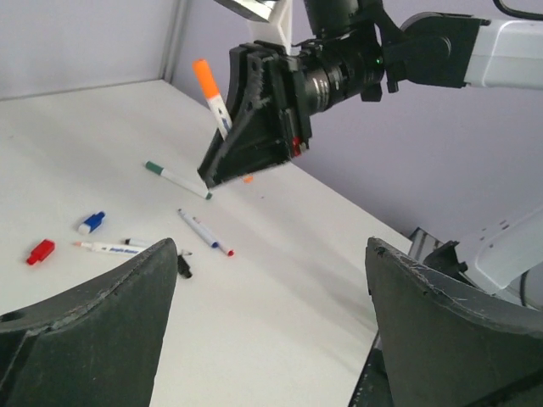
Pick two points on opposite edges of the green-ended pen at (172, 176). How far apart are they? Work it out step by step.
Real span: about 12.2 cm
Edges: (146, 163), (211, 196)
Apparent span = sqrt((211 - 146)^2 + (196 - 163)^2) = 73 px
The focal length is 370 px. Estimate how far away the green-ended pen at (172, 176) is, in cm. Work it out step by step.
Depth = focal length * real span / apparent span = 370 * 12.2 / 73 = 61.8 cm
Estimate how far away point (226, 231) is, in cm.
56.2
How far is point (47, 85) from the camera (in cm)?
67.8
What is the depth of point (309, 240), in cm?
62.1
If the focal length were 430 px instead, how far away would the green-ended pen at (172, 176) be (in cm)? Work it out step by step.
Depth = focal length * real span / apparent span = 430 * 12.2 / 73 = 71.9 cm
